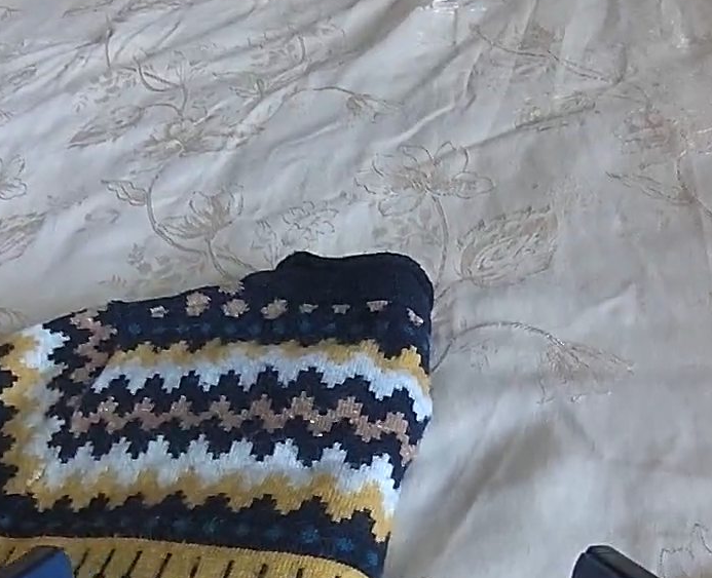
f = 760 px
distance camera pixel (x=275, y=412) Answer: Roughly 301 mm.
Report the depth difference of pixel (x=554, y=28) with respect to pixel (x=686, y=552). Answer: Estimated 296 mm.
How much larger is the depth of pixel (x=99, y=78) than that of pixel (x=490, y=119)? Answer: Close to 142 mm.
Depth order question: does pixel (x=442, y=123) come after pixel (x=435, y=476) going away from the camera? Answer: Yes
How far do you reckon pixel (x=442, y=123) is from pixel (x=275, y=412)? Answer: Roughly 245 mm.
